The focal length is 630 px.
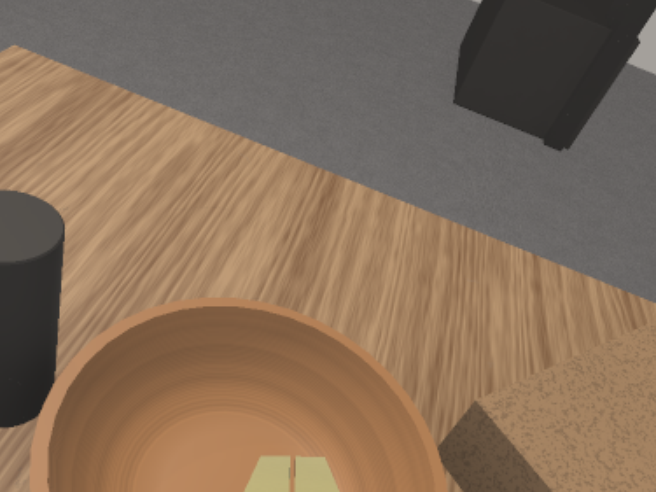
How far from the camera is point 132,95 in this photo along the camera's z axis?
26.6cm

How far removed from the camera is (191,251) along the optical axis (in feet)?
0.67

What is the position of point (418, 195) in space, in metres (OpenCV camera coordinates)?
(0.300, -0.167, 2.107)

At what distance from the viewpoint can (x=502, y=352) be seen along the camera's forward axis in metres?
0.22

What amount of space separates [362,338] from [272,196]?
0.07 m

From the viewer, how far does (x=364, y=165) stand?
84.28 inches

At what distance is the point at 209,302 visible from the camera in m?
0.16

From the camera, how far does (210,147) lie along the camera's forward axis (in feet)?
0.84

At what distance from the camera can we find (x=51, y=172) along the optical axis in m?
0.21

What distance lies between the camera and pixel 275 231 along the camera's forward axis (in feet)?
0.74

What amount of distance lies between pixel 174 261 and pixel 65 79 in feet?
0.37

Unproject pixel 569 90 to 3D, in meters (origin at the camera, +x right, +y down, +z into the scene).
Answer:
(0.997, -0.643, 2.681)

